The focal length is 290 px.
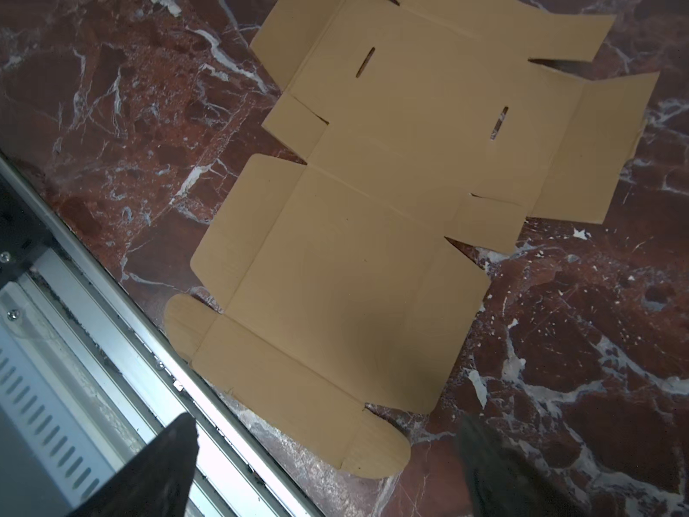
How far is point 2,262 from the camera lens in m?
0.24

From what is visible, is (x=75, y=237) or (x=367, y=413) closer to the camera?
(x=367, y=413)

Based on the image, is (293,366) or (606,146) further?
(606,146)

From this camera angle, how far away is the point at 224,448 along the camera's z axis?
23.3cm

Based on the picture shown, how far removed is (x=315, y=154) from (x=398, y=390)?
21.4 centimetres

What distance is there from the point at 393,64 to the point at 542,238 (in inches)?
8.55

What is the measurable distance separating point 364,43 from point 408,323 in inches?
10.85

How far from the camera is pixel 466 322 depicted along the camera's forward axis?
10.15 inches

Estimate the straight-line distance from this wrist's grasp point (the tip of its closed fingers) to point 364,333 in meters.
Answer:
0.16

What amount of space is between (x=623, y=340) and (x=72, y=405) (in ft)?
1.53

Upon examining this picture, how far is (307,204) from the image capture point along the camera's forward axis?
27.5cm

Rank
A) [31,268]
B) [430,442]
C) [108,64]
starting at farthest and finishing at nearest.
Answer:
[108,64]
[31,268]
[430,442]

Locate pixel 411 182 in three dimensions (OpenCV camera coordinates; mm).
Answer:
(62, -68, 283)

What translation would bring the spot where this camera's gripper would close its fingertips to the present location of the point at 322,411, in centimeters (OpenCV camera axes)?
(-1.1, 6.6, 14.4)

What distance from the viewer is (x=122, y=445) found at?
0.23 m

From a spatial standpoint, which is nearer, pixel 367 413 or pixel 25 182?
pixel 367 413

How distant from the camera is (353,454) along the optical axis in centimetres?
22.9

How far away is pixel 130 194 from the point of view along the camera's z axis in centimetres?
27.5

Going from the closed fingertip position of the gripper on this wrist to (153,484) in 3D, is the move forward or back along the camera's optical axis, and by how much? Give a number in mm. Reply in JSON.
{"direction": "back", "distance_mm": 27}

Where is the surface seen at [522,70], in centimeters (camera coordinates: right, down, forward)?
(18.0, -17.8, 31.2)

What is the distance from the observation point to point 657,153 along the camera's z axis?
29.6 centimetres

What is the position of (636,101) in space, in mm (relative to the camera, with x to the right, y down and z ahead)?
(278, -141, 303)

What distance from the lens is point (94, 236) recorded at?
266 mm

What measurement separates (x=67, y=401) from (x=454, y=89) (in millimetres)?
450

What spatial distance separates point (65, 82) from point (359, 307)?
391 millimetres

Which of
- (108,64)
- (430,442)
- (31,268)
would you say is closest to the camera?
(430,442)

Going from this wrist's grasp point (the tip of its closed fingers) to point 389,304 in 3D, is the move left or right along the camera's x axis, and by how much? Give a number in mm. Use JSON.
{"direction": "right", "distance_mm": 46}
